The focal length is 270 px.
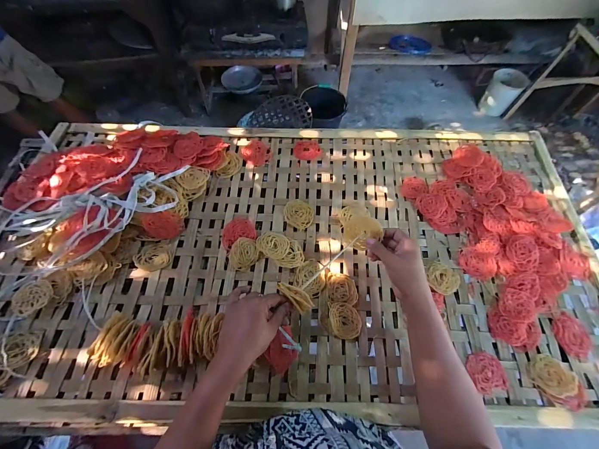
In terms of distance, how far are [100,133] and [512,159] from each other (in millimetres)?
1012

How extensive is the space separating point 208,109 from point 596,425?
7.670ft

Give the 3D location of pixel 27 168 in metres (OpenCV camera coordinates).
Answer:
(-0.600, -0.124, 0.597)

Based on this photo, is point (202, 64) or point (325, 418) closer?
point (325, 418)

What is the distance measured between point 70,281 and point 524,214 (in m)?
0.895

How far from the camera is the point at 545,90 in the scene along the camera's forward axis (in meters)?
1.949

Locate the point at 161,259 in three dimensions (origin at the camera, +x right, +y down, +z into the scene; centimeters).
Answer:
(-27.0, 6.9, 52.9)

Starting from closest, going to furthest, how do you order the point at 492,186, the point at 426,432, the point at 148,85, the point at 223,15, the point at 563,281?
the point at 426,432, the point at 563,281, the point at 492,186, the point at 223,15, the point at 148,85

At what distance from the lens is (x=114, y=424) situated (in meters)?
0.403

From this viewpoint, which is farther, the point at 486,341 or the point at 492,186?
the point at 492,186

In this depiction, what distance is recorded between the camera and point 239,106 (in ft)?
7.191

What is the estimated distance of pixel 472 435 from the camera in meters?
0.344

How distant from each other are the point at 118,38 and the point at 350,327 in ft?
7.363

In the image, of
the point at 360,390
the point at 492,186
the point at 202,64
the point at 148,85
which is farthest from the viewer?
the point at 148,85

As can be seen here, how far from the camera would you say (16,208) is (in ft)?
1.780

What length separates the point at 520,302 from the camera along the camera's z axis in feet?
1.620

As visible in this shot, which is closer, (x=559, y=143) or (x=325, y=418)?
(x=325, y=418)

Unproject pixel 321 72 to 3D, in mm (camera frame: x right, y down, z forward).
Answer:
(178, -1243, 2209)

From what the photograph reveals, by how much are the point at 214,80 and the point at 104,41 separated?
721 millimetres

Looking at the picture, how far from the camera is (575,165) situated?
185.8cm

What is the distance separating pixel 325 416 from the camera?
386mm

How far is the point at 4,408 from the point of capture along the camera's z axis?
1.327ft

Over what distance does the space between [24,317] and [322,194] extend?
1.919 feet
